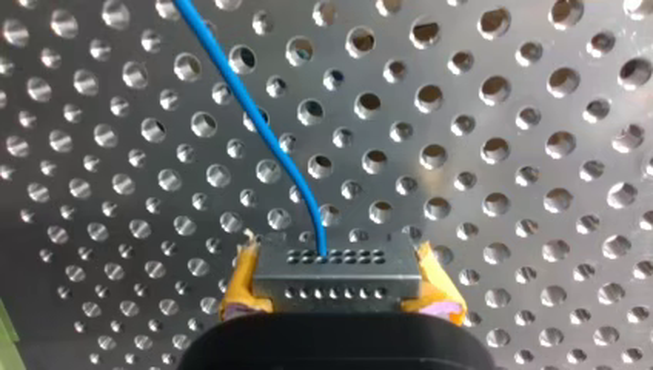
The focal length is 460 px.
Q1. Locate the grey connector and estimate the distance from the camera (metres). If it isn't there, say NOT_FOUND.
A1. 339,270, 0.115 metres

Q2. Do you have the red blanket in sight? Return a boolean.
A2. False

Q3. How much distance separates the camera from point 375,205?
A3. 0.175 metres

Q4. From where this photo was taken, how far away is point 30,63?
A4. 0.168 metres

